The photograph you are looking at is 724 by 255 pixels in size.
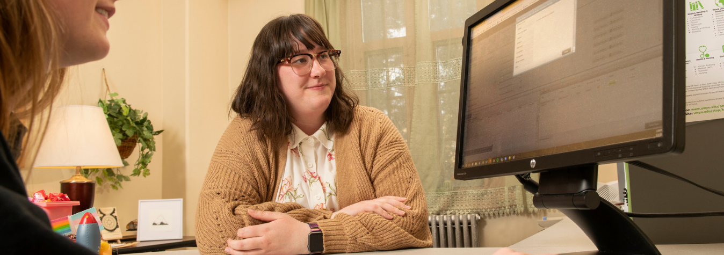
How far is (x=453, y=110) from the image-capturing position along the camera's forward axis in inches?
121

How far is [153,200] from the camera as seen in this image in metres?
2.14

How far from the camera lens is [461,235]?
2959mm

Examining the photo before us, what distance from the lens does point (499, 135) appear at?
76 cm

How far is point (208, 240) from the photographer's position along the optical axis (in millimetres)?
1061

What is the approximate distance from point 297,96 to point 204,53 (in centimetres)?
224

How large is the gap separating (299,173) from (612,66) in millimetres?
975

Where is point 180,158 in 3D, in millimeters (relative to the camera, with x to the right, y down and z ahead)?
(-1283, 220, 3105)

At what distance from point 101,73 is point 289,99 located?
178cm

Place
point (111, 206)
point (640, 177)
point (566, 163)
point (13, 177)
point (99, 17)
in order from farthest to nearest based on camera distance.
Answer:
point (111, 206) → point (640, 177) → point (566, 163) → point (99, 17) → point (13, 177)

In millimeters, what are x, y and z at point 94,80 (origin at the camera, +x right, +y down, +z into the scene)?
(-1551, -274, 2555)

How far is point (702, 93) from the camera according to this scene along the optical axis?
2.69ft

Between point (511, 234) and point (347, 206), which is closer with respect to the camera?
point (347, 206)

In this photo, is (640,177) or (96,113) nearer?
(640,177)

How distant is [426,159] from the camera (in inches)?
120

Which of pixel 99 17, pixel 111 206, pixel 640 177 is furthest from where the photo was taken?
pixel 111 206

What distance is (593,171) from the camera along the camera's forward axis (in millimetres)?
609

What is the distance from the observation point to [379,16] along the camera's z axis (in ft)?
10.9

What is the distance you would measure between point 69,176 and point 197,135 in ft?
2.99

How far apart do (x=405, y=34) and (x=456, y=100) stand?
0.63 m

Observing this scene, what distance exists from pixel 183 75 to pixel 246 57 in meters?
0.61

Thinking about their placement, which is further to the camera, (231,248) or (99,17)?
(231,248)

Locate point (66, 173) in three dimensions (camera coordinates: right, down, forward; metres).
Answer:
(-1.59, 0.25, 2.38)
